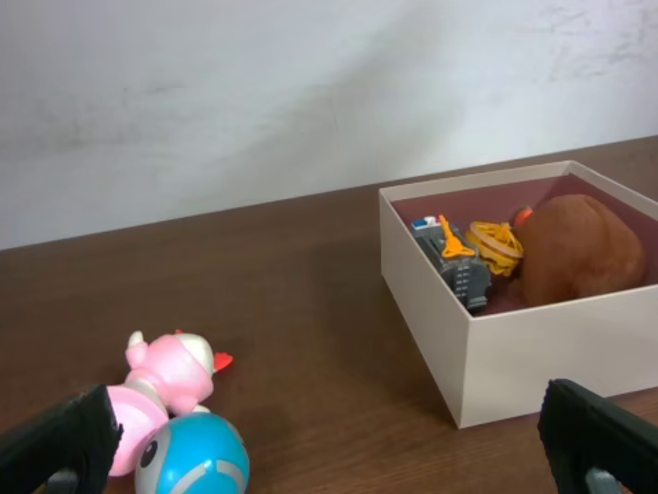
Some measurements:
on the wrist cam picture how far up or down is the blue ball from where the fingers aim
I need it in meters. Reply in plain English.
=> Measured in the wrist cam image, the blue ball's vertical distance from the end effector's aim line is 0.120m down.
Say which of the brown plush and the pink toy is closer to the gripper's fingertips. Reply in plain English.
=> Relative to the fingertips, the closer of the brown plush and the pink toy is the pink toy.
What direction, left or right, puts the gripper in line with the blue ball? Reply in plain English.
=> Measured against the claw, the blue ball lies left.
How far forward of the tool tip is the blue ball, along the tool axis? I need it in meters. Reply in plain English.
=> Depth-wise, along the approach, the blue ball lies in front of the fingers by 0.081m.
